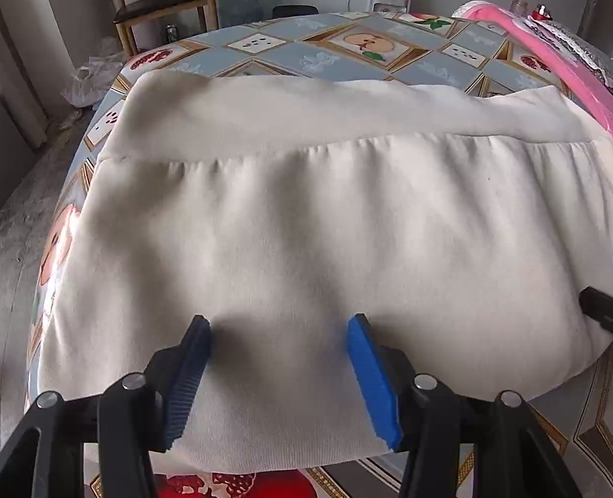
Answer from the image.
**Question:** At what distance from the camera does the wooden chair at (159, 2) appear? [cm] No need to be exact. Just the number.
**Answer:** 78

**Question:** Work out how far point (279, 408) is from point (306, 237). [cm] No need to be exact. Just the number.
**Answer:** 7

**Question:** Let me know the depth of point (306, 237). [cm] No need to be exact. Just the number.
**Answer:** 14

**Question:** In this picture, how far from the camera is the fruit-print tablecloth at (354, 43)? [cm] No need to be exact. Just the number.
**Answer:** 33

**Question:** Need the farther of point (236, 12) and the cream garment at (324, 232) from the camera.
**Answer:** point (236, 12)

